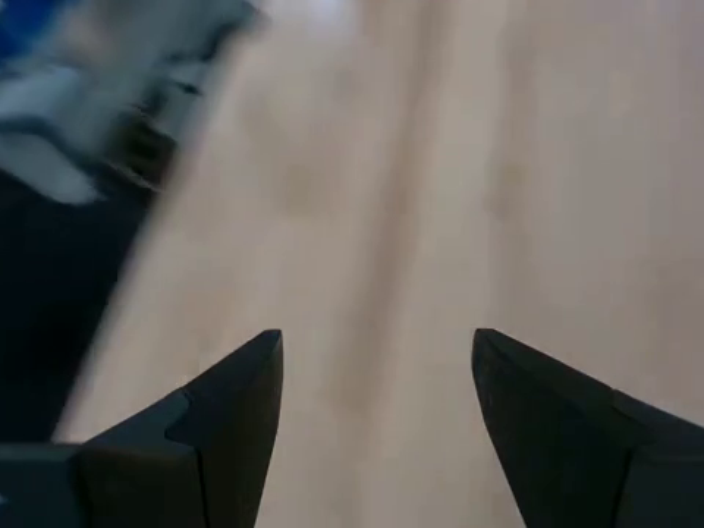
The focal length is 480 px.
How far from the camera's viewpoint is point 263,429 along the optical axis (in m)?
0.085

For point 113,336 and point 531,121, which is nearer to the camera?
point 531,121

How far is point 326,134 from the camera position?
0.274 metres

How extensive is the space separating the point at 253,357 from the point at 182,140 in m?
0.290

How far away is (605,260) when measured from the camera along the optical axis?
7.03 inches

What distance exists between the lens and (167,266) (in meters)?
0.279

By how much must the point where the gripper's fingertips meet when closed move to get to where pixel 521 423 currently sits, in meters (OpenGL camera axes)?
(0.025, -0.009, 0.025)

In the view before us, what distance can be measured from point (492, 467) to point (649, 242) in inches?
3.84

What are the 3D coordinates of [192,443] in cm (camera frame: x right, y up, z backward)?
(-2.0, -2.2, -5.8)

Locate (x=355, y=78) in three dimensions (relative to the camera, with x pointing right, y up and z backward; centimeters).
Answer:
(0.2, 11.2, -28.7)

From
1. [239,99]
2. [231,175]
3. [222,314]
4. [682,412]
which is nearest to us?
[682,412]

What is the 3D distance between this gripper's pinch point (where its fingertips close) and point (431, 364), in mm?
83

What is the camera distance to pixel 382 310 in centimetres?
20.6

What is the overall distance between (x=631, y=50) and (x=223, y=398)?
23.4 cm

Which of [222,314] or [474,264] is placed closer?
[474,264]

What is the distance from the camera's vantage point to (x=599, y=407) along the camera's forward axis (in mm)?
69

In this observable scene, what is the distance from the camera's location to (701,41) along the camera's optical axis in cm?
20.4

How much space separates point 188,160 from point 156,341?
132mm

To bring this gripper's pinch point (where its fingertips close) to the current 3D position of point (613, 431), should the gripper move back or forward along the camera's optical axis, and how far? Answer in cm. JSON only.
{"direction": "back", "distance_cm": 4.7}

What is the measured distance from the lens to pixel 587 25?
0.233 m

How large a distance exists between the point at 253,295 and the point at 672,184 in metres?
0.185

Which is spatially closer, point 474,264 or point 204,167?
point 474,264

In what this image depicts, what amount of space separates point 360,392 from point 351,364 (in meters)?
0.013

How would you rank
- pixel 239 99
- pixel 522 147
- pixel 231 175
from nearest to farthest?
pixel 522 147 < pixel 231 175 < pixel 239 99

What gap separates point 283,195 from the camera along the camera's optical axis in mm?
265

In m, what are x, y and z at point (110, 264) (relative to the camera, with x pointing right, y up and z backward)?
(-0.158, 0.000, -0.303)

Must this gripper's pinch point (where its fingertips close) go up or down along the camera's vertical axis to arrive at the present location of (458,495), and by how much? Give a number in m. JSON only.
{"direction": "down", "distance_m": 0.059}
